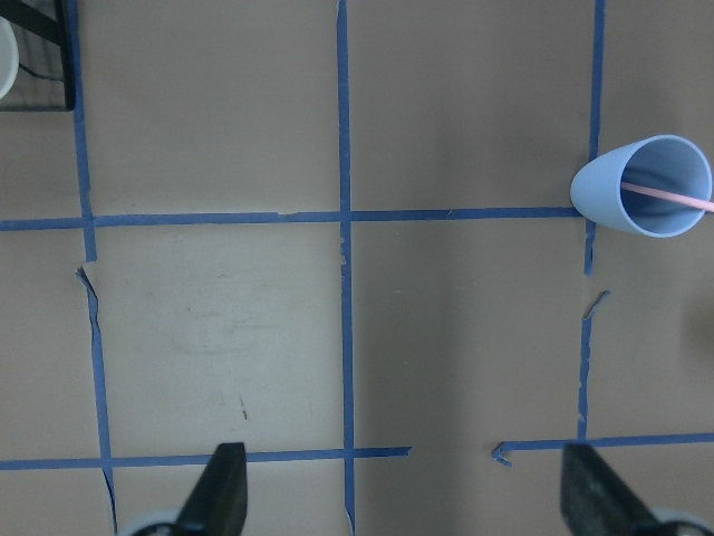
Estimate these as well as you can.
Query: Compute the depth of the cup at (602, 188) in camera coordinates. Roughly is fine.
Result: 17 in.
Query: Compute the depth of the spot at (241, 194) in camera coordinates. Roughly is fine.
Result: 19 in.
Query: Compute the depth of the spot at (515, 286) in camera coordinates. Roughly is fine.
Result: 20 in.
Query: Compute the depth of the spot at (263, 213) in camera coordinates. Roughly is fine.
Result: 19 in.
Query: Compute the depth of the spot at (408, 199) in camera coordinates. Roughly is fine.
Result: 20 in.
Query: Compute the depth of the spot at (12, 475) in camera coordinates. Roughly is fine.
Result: 20 in.
